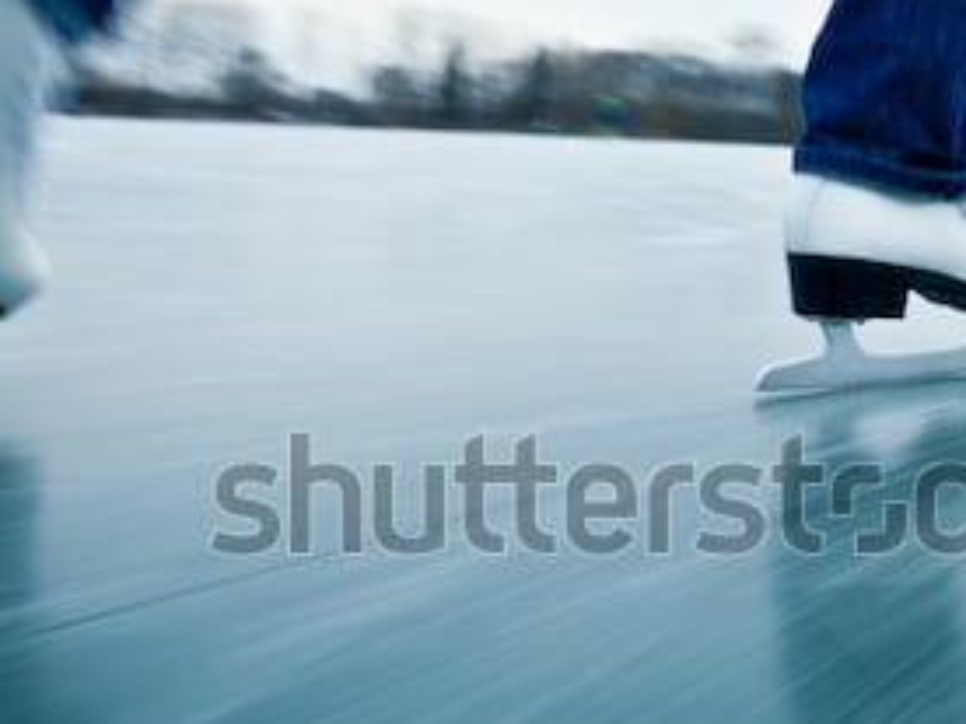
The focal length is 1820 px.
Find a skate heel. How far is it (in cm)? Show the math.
Location: (845, 288)
Edge pixels: (792, 281), (908, 292)
Size in the image = sqrt((908 - 792)^2 + (292 - 281)^2) = 117 px
True size ≈ 10.0 cm
Distance = focal length * true size / size in the image = 1820 * 10.0 / 117 = 155.6 cm
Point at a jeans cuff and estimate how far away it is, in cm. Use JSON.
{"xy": [887, 173], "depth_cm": 153.4}
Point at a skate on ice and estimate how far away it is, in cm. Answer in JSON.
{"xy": [925, 260], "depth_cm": 156.3}
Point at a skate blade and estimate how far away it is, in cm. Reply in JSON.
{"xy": [911, 365], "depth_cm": 163.1}
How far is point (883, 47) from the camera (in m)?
1.525
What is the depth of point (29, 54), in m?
1.228
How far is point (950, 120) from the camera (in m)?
1.543
